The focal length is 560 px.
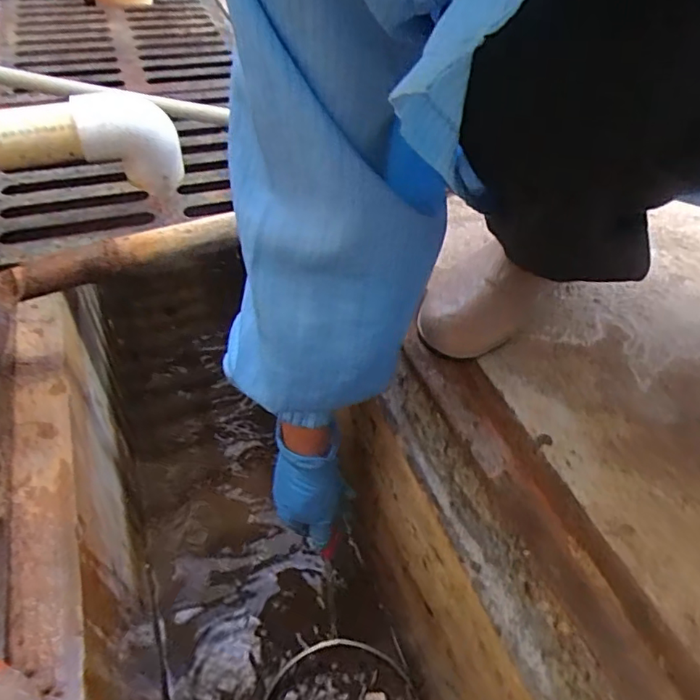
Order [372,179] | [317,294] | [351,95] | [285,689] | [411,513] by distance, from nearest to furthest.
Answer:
[351,95] → [372,179] → [317,294] → [411,513] → [285,689]

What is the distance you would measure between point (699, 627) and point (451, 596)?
0.167 meters

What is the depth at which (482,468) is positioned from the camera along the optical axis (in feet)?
1.509

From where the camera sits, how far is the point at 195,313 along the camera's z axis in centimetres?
103.6

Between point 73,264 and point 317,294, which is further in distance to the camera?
point 73,264

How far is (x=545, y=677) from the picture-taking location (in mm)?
365

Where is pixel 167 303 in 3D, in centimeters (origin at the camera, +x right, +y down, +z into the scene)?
(-32.3, -8.4, 98.6)

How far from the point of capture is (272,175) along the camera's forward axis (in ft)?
1.028

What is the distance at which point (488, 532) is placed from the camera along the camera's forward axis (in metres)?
0.430

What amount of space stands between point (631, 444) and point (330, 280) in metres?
0.269

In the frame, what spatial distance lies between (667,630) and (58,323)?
555mm

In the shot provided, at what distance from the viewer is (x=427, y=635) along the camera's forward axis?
53.3 centimetres

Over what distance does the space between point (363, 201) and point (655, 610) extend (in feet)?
1.007

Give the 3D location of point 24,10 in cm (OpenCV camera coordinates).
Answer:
(-60.1, -62.7, 101.0)

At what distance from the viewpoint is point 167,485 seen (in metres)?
0.897

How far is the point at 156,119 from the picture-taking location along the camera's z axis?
54.0 cm

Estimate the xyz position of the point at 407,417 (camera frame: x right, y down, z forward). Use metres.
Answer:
(0.051, 0.060, 0.499)

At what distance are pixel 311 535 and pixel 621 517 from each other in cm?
29.3

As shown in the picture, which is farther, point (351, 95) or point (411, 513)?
point (411, 513)

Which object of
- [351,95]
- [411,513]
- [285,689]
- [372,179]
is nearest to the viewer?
[351,95]

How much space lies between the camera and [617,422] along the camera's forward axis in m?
0.447

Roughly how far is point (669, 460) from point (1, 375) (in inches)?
21.12

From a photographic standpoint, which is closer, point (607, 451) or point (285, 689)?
point (607, 451)
